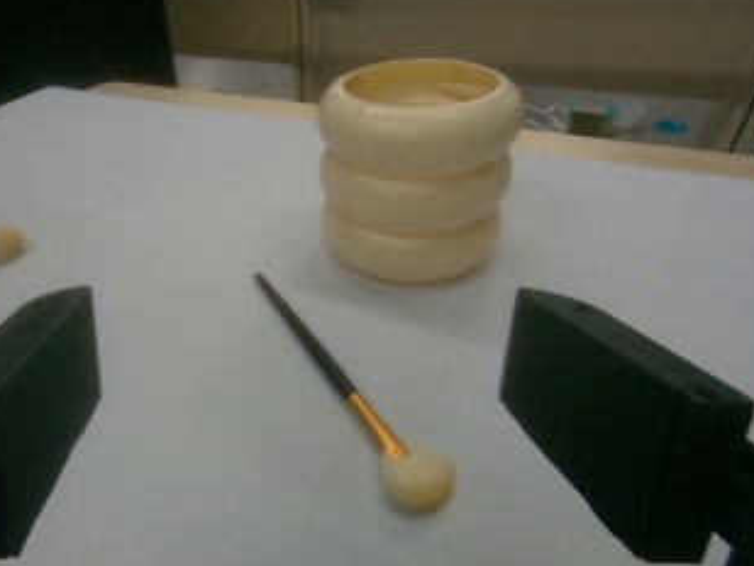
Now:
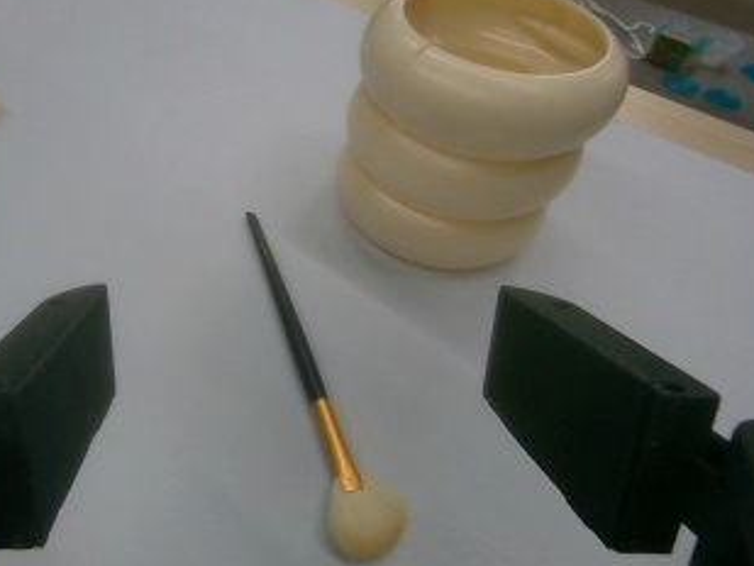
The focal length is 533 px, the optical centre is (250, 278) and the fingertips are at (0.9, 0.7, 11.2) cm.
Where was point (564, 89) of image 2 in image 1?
[476, 111]
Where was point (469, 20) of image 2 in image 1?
[397, 92]
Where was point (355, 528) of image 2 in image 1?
[411, 482]
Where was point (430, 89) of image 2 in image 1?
[376, 132]
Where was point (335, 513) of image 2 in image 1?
[389, 475]
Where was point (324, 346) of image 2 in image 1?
[346, 356]
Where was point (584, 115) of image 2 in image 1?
[499, 126]
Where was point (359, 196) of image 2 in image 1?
[345, 238]
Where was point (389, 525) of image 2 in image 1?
[442, 478]
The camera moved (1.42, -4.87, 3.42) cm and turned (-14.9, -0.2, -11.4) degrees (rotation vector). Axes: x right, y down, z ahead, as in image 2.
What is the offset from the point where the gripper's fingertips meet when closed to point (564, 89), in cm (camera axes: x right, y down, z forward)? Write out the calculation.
Same point in image 1: (476, 111)
Lens distortion: small
Without the rotation = (476, 111) rotated by (14.9, 0.2, 11.4) degrees = (551, -1)
Disparity in y = -1 - 89 = -90 px
Pixels from centre = -1 - 278 = -279 px
Depth = (focal length * move down - pixels from centre * move ahead) / disparity = (533 * (-4.87) - (-279) * 3.42) / (-90) = (-2595.71 - (-954.18)) / (-90) = -1641.53 / (-90) = 18.2 cm
Right of the camera: about 10.8 cm
Down from the camera: about -6.6 cm
From the fingertips = (right, down, depth) - fingertips = (10.8, -6.6, 18.2) - (0.9, 0.7, 11.2) = (9.9, -7.3, 7.0) cm
Would closing now pinch that exact spot? no
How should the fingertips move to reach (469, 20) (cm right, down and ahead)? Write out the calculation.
Same point in image 1: (397, 92)
Lens distortion: small
Without the rotation = (397, 92) rotated by (14.9, 0.2, 11.4) degrees = (472, -43)
Disparity in y = -43 - 20 = -63 px
Pixels from centre = -43 - 278 = -321 px
Depth = (focal length * move down - pixels from centre * move ahead) / disparity = (533 * (-4.87) - (-321) * 3.42) / (-63) = (-2595.71 - (-1097.82)) / (-63) = -1497.89 / (-63) = 23.8 cm
Right of the camera = (x - centre x) * depth / focal length = (469 - 250) * 23.8 / 533 = 9.8 cm
Down from the camera = (y - centre y) * depth / focal length = (20 - 278) * 23.8 / 533 = -11.5 cm
From the fingertips = (right, down, depth) - fingertips = (9.8, -11.5, 23.8) - (0.9, 0.7, 11.2) = (8.9, -12.2, 12.6) cm
Would closing now pinch that exact spot? no
